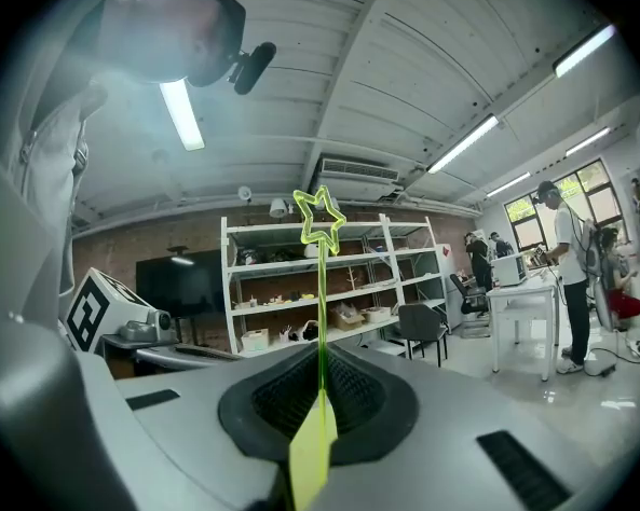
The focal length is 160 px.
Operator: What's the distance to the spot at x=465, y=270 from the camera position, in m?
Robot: 3.790 m
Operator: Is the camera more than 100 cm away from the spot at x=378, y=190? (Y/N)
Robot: Y
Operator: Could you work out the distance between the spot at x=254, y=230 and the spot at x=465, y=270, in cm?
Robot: 543.3 cm
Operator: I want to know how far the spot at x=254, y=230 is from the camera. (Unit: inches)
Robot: 69.5 in
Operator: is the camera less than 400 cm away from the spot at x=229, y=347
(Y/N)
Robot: Y
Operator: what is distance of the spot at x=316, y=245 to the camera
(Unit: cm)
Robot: 191.2 cm
